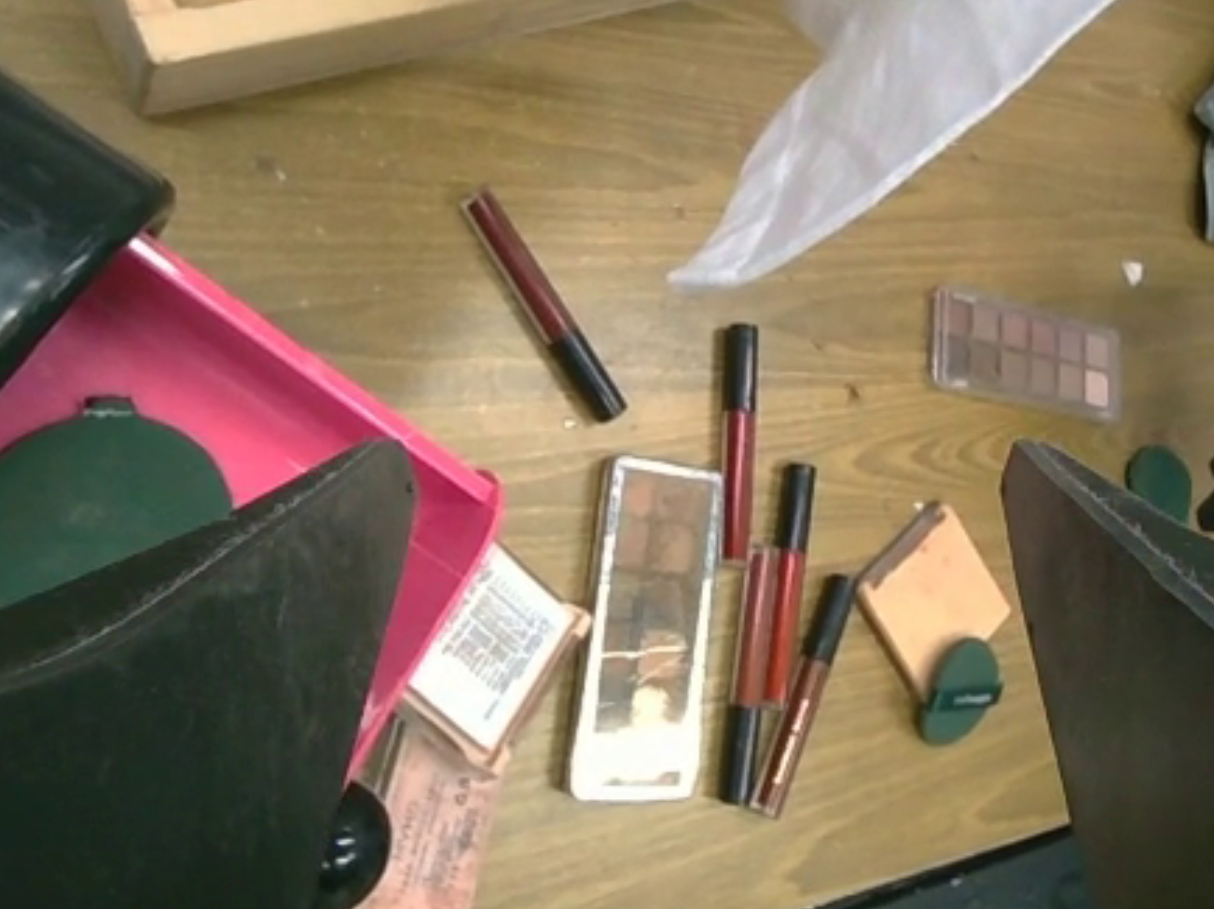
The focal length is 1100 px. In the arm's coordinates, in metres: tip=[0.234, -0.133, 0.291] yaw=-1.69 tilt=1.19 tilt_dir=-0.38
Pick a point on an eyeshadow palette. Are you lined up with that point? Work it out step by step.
Eyeshadow palette: at (997, 348)
Going straight down, the gripper lands at: (299, 540)
Offset right in the picture ≈ 0.329 m
Offset up in the picture ≈ 0.104 m
Picture right, in the arm's axes = (cos(yaw), sin(yaw)) = (cos(-1.69), sin(-1.69)) = (-0.119, -0.993)
Picture up, in the arm's axes = (-sin(yaw), cos(yaw)) = (0.993, -0.119)
Move = offset right × picture right + offset up × picture up = 0.329 × (-0.119, -0.993) + 0.104 × (0.993, -0.119) = (0.064, -0.339) m
New position = tip + move = (0.234, -0.133) + (0.064, -0.339) = (0.298, -0.472) m
Distance to move = √(0.064² + (-0.339)²) = 0.345 m
Lined up (within 0.02 m)? 0.345 ≥ 0.02, so no
